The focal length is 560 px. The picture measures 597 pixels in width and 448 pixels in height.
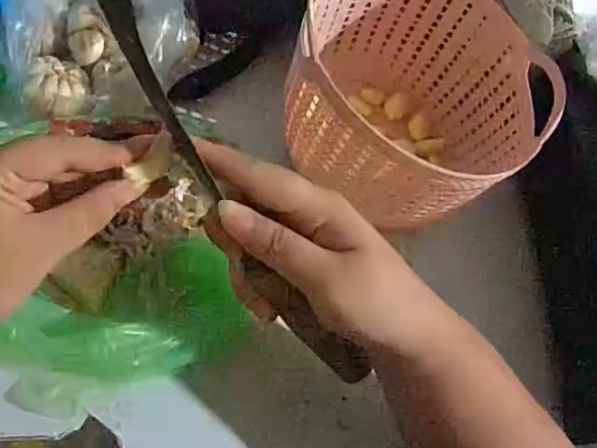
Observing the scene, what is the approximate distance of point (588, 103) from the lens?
1.402 ft

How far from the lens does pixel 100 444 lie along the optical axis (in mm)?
312

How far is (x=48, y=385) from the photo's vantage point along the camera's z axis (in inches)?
12.26

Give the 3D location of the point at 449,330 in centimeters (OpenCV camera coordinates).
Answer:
(7.8, 5.5, 27.6)

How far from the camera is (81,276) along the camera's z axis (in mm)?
313

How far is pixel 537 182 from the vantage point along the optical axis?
441mm

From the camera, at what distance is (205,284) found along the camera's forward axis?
1.150 ft

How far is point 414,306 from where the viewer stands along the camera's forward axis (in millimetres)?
267

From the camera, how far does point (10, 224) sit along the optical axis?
223mm

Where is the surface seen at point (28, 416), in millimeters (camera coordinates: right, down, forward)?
(-162, 125, 303)

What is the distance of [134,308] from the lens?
1.100 ft
